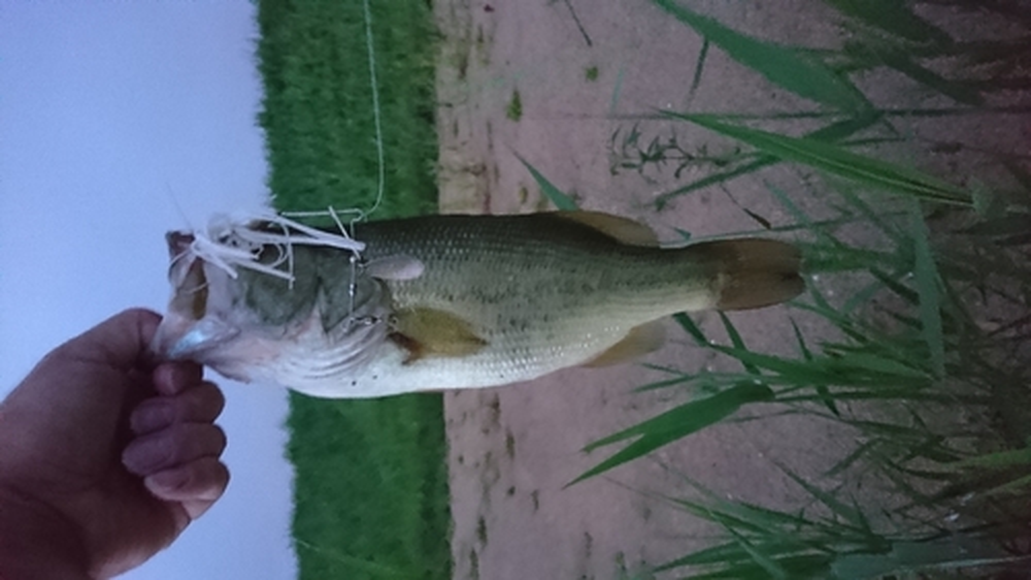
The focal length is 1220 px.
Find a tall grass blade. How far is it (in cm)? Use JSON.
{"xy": [840, 162], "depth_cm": 96.9}
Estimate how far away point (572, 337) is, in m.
1.234
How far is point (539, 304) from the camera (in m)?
1.210
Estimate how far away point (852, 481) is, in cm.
142.5
